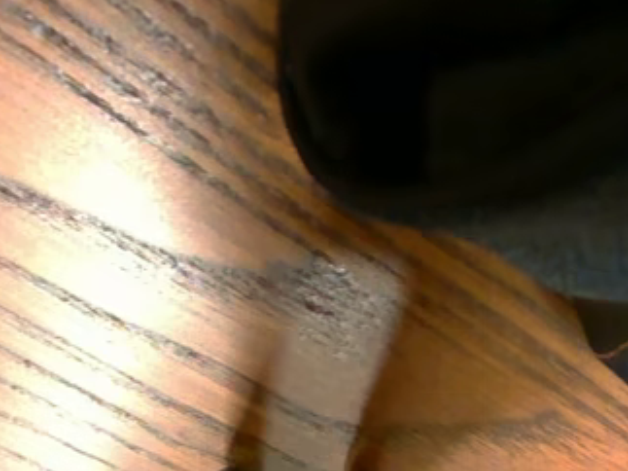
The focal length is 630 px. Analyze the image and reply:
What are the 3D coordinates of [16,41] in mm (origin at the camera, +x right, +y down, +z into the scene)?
(-28, -18, 59)

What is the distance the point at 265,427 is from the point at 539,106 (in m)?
0.06

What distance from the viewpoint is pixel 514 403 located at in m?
0.08

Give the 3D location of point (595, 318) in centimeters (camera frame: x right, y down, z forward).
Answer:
(3.1, 0.9, 7.0)

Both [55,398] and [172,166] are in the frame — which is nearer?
[172,166]

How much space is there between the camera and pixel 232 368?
0.263 feet

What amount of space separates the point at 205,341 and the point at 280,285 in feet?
0.04

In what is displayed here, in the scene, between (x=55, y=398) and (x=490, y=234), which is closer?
(x=490, y=234)

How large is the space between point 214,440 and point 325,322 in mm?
28

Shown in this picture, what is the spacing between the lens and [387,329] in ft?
0.24

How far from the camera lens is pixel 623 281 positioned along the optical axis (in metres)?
0.06

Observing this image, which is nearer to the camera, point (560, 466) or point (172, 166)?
point (172, 166)

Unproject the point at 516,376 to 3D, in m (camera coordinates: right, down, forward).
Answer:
(0.025, 0.017, 0.077)

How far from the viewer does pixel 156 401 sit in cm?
8.5

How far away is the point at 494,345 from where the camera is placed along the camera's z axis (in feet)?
0.24

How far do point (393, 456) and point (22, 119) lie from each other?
6.3cm

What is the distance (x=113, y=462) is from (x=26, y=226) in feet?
0.14

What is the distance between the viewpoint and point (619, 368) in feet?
0.24

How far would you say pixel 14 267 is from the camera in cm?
7.4

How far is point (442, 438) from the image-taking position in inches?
3.31

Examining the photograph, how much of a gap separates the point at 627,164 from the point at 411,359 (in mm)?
33
